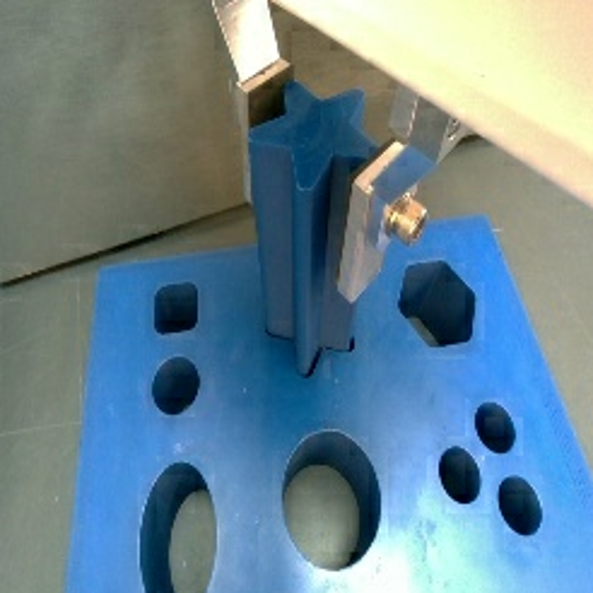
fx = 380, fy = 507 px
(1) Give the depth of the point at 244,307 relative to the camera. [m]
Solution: 0.196
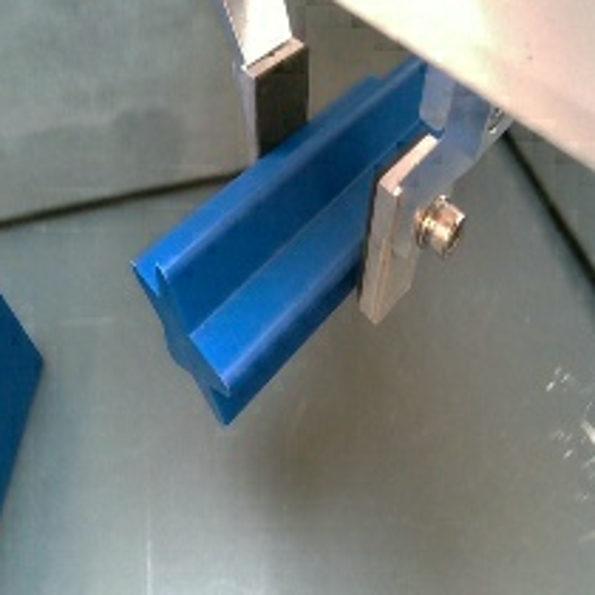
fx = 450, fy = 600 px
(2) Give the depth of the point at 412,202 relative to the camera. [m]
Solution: 0.112
